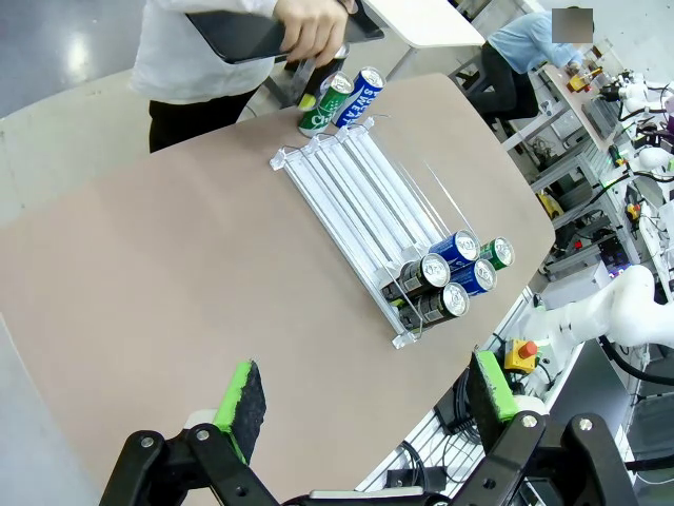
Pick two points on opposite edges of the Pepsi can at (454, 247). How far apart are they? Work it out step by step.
Physical span ~ 4.9 cm
Edges: (449, 237), (465, 264)
Span in the image = sqrt((465 - 449)**2 + (264 - 237)**2) = 31 px
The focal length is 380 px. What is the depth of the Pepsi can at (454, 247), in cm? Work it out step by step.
Depth = focal length * physical span / span in the image = 380 * 4.9 / 31 = 60.1 cm
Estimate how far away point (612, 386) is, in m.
1.04
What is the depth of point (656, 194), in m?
2.07
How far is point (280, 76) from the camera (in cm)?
178.2
